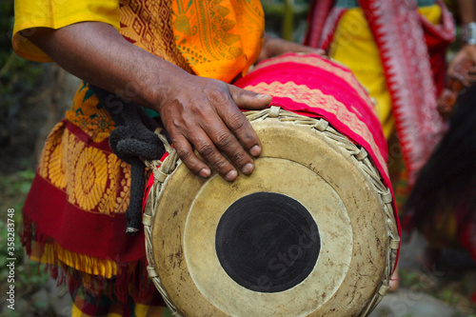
How much is the distance from the drum at (282, 208) to the surface at (244, 267)?
8.3 cm.
What's the straight distance from the surface at (354, 257) over to the surface at (335, 174)?
9.9 cm.
Find the distance between the drum and the camera.
77.4 cm.
Is it the surface at (109, 175) or the surface at (335, 174) that's closer to the camera?
The surface at (335, 174).
Check: the surface at (354, 257) nearer than 100 cm to camera? (Y/N)
Y.
